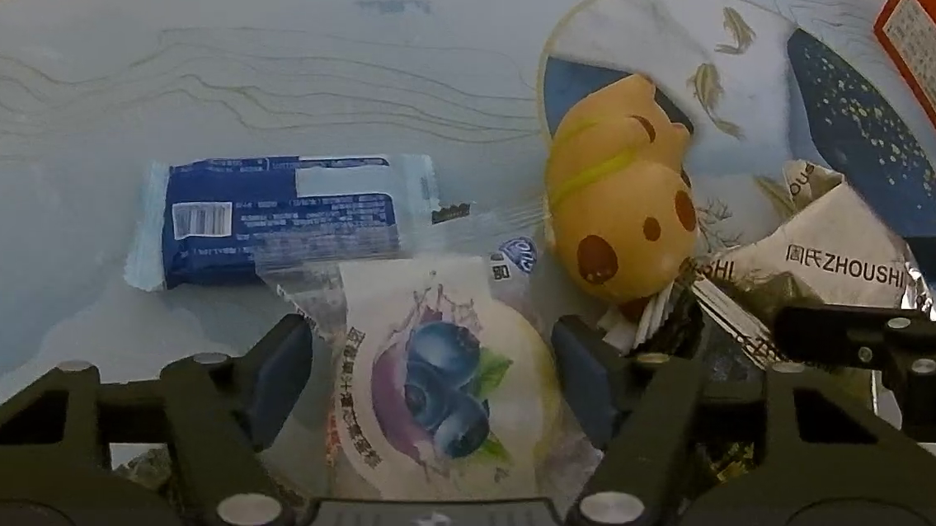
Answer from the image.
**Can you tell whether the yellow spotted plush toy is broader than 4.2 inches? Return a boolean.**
false

